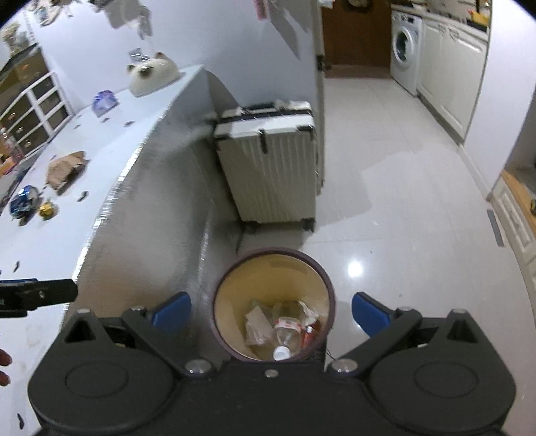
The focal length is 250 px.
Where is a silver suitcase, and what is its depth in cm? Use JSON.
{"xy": [267, 144], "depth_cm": 79.2}
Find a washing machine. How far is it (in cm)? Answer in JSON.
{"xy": [404, 64], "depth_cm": 177.4}
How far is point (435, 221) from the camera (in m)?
1.083
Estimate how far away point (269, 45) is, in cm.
69.2
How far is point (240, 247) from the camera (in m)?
1.156
